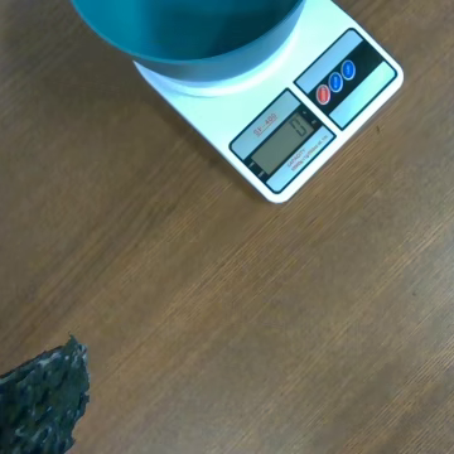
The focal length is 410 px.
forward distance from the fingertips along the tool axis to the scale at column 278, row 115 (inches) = 10.3
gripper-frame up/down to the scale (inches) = up: 0.4
